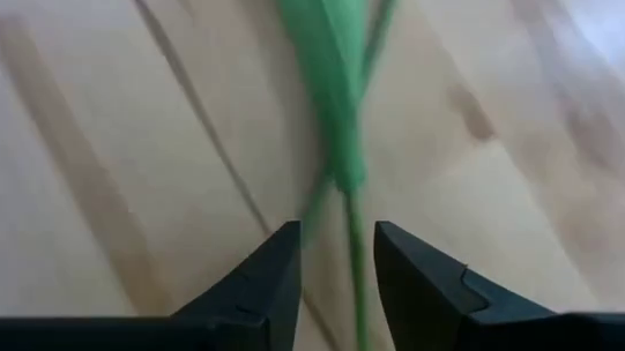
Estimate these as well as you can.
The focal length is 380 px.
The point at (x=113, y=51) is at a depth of 123 mm.
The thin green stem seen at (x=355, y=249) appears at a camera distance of 118 mm.
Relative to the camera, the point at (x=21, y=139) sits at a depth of 115 mm.
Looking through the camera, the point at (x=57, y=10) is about 122 mm away.
